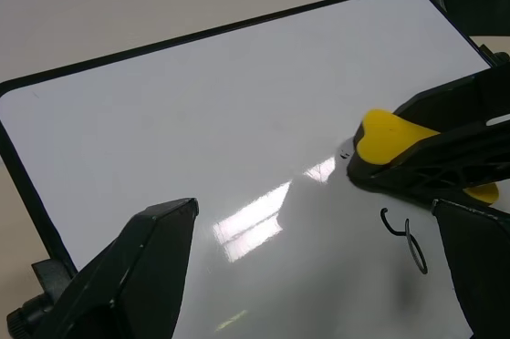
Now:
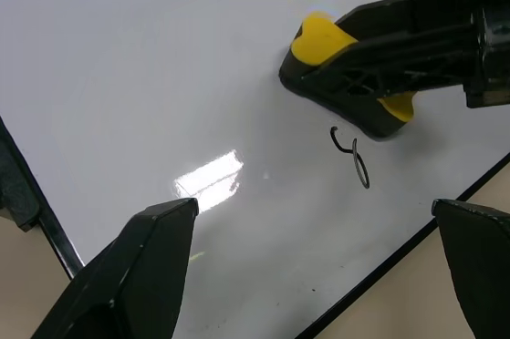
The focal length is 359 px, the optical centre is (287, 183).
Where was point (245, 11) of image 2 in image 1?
[265, 97]
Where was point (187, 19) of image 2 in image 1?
[213, 111]
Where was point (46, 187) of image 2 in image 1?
hidden
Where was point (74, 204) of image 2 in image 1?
hidden
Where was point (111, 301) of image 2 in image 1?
on the gripper
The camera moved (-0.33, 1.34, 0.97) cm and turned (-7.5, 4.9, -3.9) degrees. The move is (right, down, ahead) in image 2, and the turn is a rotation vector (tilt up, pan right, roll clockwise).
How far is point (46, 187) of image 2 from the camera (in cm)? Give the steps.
Match in image 1: hidden, so can't triangulate
Depth ≈ 12.8 cm
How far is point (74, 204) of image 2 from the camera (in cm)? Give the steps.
Match in image 1: hidden, so can't triangulate
Depth ≈ 12.9 cm
